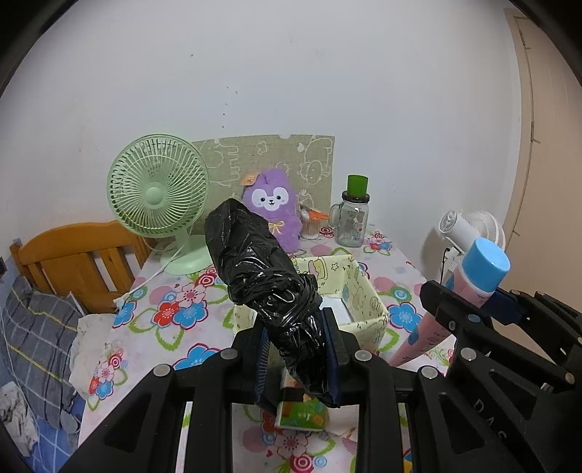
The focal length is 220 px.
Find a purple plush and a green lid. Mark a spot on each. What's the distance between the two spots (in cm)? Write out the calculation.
Purple plush: at (269, 197), depth ≈ 53.8 cm
Green lid: at (356, 183), depth ≈ 51.5 cm
Offset across the image ≈ 21.6 cm
Depth offset = 53.8 − 51.5 = 2.3 cm
Straight-line distance = √(offset across the image² + depth offset²) = √(21.6² + 2.3²) = 21.7 cm
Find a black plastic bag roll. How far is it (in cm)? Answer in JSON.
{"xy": [259, 275], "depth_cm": 9.9}
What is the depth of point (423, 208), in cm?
73.6
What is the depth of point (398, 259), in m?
0.546
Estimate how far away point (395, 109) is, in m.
0.531
